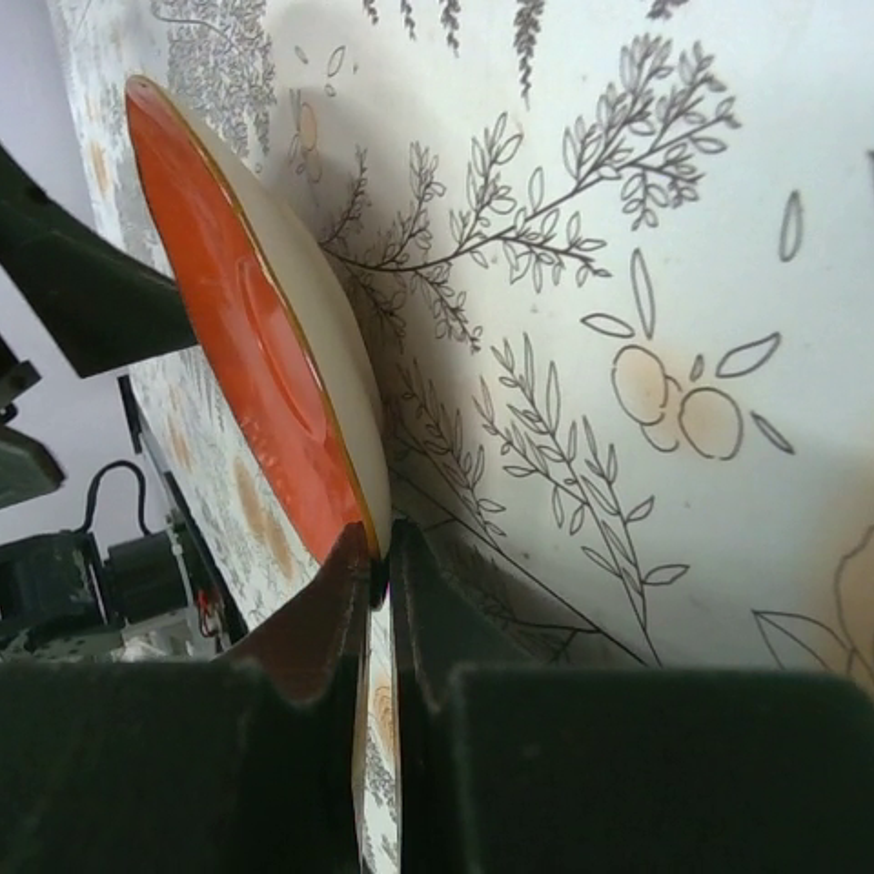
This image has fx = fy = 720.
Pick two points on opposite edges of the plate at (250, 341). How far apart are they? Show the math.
Physical size ~ 8.2 cm
Opposite edges: (172, 101), (381, 555)
Apparent size = sqrt((381 - 172)**2 + (555 - 101)**2) = 500 px
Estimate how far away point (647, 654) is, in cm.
9.5
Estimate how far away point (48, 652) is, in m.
0.480
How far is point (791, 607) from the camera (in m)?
0.072
